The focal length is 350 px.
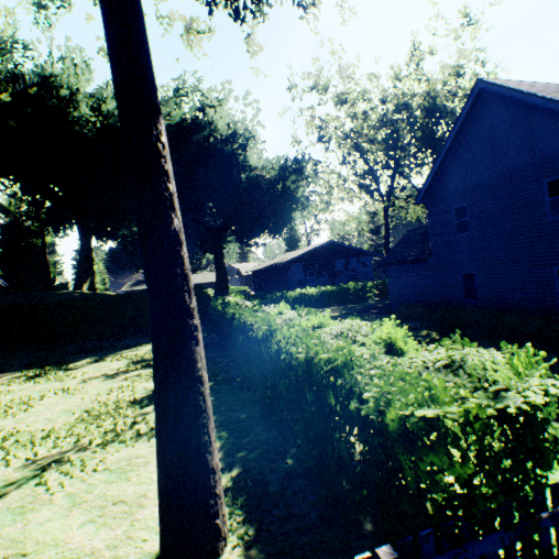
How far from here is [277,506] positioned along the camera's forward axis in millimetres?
5317

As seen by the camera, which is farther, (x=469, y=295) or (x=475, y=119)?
(x=469, y=295)

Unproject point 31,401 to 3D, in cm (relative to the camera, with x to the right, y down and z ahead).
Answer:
(-844, 412, 1248)

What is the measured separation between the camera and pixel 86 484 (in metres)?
6.61

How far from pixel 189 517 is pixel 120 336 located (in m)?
25.7

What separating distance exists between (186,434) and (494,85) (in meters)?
17.8

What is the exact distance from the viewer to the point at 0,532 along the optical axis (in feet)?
18.2

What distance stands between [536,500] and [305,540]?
2.82 metres

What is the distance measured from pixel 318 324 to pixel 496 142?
13.8m

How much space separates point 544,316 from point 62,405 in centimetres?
1723

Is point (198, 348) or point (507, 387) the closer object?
point (507, 387)

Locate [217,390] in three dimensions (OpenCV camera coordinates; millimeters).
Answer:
(-1939, 3459, 11288)

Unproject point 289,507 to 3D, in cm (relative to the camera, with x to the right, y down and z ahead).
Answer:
(16, 332, 526)

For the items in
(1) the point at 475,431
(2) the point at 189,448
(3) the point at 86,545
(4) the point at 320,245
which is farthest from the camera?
(4) the point at 320,245

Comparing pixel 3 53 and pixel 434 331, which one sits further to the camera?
pixel 3 53

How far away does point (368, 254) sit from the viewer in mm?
40391

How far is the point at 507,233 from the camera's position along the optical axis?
15.5 metres

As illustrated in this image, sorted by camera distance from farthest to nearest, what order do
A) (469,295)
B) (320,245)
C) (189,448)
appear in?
(320,245)
(469,295)
(189,448)

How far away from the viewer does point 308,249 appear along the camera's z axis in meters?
39.5

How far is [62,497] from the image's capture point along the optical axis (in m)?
6.27

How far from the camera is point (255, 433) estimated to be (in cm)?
788

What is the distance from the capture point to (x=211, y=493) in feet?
14.8

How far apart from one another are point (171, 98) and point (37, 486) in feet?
123
